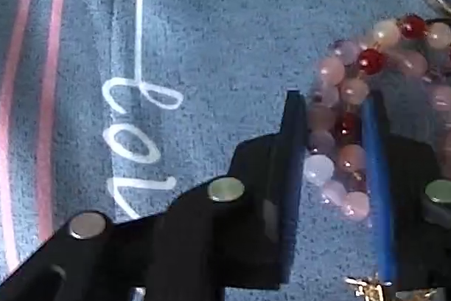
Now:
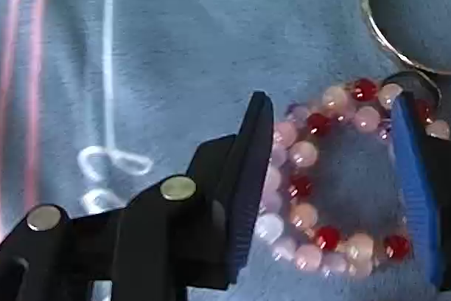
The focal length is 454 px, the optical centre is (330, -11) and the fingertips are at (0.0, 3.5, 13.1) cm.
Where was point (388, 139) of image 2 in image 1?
[430, 87]
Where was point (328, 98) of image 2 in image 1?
[378, 32]
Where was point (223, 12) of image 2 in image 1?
out of view
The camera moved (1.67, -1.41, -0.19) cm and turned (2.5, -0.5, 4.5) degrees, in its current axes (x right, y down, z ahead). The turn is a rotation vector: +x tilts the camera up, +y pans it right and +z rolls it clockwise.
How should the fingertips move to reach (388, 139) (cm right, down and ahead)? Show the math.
Match in image 1: (430, 87)
Lens distortion: small
With the camera's turn undone = (430, 87) rotated by (-2.5, 0.5, -4.5) degrees = (443, 100)
Disparity in x = 443 - 388 = 55 px
Pixels from centre = 443 - 330 = 113 px
Depth = (focal length * move right - pixels from centre * move ahead) / disparity = (454 * 1.67 - 113 * (-0.19)) / 55 = (758.18 - (-21.47)) / 55 = 779.65 / 55 = 14.2 cm
Right of the camera ~ 1.9 cm
Down from the camera ~ 4.9 cm
From the fingertips = (right, down, depth) - fingertips = (1.9, 4.9, 14.2) - (0.0, 3.5, 13.1) = (1.9, 1.4, 1.1) cm
Would the fingertips close on that exact spot? maybe
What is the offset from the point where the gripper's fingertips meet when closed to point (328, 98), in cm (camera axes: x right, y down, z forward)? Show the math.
Match in image 1: (378, 32)
Lens distortion: small
With the camera's turn undone = (378, 32) rotated by (-2.5, 0.5, -4.5) degrees = (386, 48)
Disparity in x = 386 - 328 = 58 px
Pixels from centre = 386 - 330 = 56 px
Depth = (focal length * move right - pixels from centre * move ahead) / disparity = (454 * 1.67 - 56 * (-0.19)) / 58 = (758.18 - (-10.64)) / 58 = 768.82 / 58 = 13.3 cm
Right of the camera = (x - centre x) * depth / focal length = (328 - 330) * 13.3 / 454 = -0.1 cm
Down from the camera = (y - centre y) * depth / focal length = (98 - (-11)) * 13.3 / 454 = 3.2 cm
From the fingertips = (right, down, depth) - fingertips = (-0.1, 3.2, 13.3) - (0.0, 3.5, 13.1) = (-0.1, -0.3, 0.2) cm
Would the fingertips close on that exact spot? yes
